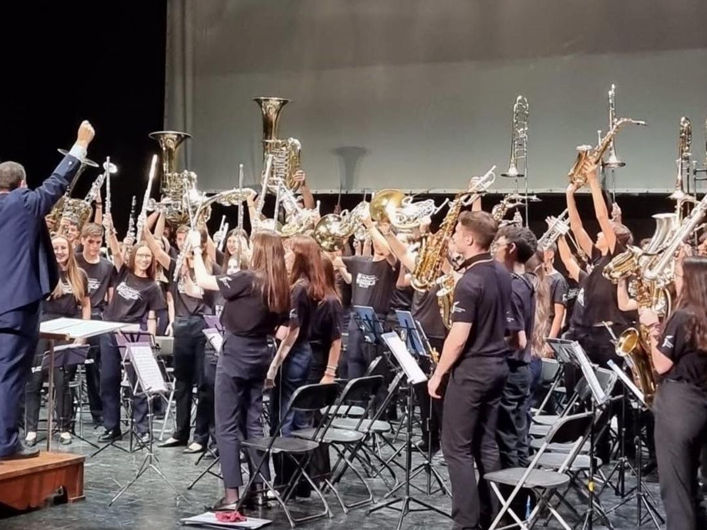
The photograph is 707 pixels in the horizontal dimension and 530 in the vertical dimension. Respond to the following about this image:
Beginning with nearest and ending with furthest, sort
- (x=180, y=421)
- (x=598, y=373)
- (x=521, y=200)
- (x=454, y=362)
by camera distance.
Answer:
(x=454, y=362)
(x=598, y=373)
(x=180, y=421)
(x=521, y=200)

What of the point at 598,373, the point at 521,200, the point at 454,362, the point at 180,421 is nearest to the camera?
the point at 454,362

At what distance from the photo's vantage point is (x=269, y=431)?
21.8 feet

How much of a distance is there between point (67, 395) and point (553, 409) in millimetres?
4575

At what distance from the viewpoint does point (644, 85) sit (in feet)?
36.5

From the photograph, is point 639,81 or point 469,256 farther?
point 639,81

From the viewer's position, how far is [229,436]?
5644 millimetres

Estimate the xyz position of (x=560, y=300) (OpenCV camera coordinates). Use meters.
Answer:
(2.01, 0.35, 8.69)

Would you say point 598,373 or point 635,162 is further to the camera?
point 635,162

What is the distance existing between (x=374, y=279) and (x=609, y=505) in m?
3.48

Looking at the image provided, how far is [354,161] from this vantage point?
40.8 feet

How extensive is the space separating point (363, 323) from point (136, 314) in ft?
7.04

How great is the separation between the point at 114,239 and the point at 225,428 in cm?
422

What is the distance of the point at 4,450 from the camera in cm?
562

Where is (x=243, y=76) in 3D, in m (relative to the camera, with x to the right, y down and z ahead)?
(-1.61, -2.76, 13.15)

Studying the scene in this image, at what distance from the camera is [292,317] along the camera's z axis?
20.2ft

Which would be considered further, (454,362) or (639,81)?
(639,81)

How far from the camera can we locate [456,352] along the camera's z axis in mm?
4897

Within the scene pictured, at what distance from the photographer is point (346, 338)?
363 inches

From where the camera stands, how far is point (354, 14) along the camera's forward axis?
12594 millimetres

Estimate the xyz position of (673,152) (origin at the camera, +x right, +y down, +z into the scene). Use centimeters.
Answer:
(390, -137, 1089)

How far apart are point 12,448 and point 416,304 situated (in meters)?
3.80

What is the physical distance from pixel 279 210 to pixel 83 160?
4.81 m
